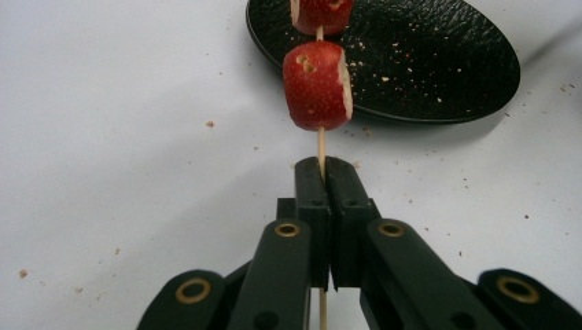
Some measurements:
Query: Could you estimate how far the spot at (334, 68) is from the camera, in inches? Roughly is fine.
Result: I'd say 3 inches.
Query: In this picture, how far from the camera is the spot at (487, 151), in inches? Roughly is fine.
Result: Roughly 8 inches.
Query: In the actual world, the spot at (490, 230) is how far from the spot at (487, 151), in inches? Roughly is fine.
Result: approx 2 inches
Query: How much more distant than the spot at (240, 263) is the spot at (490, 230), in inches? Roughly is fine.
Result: It's 1 inch farther away.
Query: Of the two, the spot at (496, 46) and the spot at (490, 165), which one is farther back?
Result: It would be the spot at (496, 46).
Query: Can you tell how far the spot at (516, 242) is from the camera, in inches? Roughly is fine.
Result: Approximately 6 inches.
